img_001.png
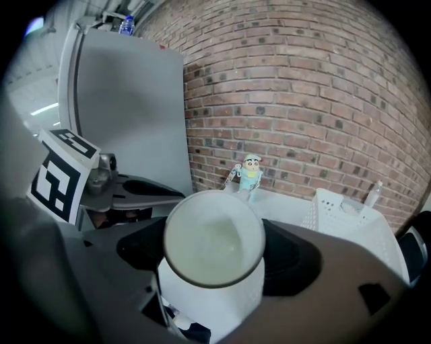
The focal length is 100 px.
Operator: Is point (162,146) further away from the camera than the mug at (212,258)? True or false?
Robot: True
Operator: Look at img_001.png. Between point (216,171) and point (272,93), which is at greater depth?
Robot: Farther: point (216,171)
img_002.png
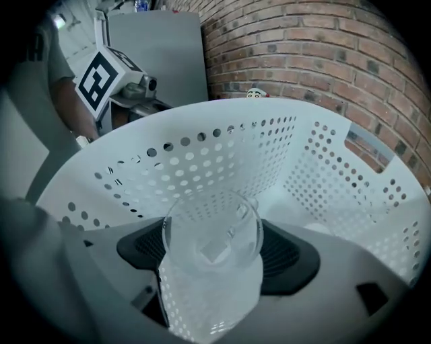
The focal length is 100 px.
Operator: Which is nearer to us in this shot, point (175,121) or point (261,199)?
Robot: Should be point (175,121).
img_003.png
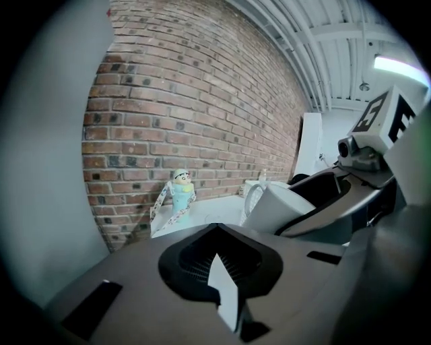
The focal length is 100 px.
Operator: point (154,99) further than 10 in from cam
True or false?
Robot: True
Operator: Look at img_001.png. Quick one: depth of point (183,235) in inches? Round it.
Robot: Roughly 3 in.
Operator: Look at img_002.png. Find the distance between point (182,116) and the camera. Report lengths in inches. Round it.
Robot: The camera is 3 in from point (182,116).
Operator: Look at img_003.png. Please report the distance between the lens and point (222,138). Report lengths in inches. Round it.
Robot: Roughly 23 in.
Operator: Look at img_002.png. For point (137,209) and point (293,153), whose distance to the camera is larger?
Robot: Point (293,153), by depth.
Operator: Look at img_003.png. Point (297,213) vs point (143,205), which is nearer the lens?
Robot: It's point (297,213).
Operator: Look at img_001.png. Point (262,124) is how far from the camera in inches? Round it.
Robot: I'd say 16 in.
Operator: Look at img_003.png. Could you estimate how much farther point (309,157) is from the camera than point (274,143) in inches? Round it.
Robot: 9 in more distance.
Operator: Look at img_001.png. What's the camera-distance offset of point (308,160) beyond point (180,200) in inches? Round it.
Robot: Depth difference is 9 in.
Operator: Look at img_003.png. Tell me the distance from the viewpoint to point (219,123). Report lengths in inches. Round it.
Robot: About 21 in.
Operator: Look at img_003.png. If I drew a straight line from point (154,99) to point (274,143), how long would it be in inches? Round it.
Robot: That's roughly 40 in.
